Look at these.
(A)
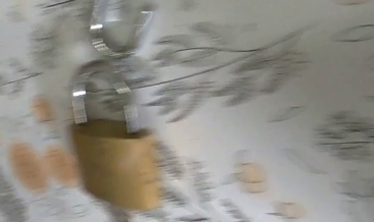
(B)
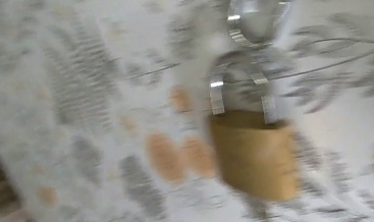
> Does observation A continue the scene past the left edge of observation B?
no
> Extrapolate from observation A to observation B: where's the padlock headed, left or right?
right
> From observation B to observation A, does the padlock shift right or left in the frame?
left
